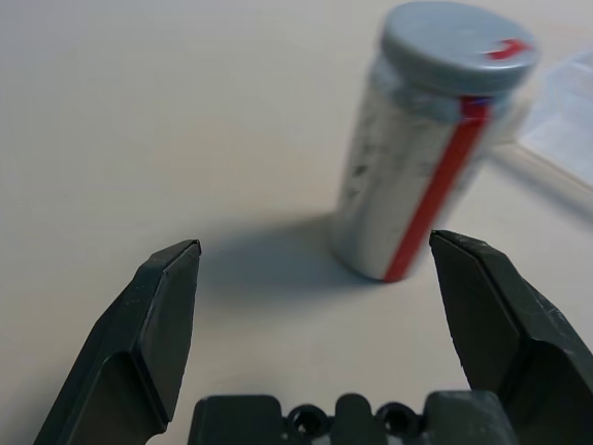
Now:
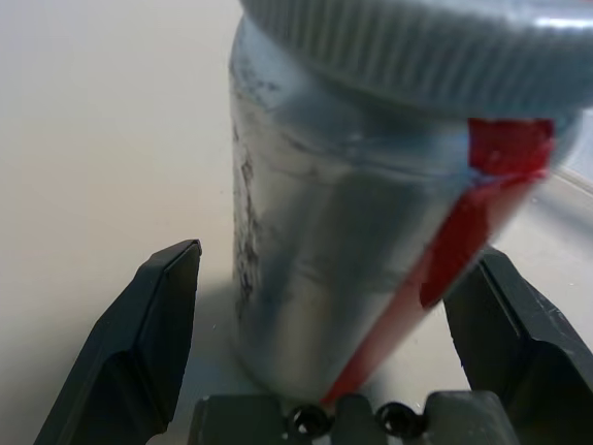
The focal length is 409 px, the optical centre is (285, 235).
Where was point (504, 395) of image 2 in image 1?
on the gripper
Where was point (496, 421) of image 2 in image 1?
on the gripper
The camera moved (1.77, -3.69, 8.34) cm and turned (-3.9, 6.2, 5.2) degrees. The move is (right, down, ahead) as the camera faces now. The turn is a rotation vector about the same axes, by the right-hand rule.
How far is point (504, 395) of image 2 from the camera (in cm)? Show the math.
Match in image 1: it moves with the camera, so can't triangulate
Estimated depth ≈ 8.1 cm
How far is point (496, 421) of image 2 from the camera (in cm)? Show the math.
Match in image 1: it moves with the camera, so can't triangulate
Estimated depth ≈ 6.1 cm
